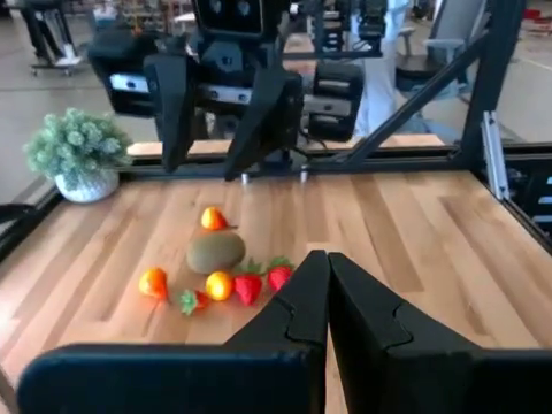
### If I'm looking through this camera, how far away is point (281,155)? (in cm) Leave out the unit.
69.5

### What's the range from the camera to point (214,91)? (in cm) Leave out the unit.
27.2

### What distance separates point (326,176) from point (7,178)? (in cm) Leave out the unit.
295.0

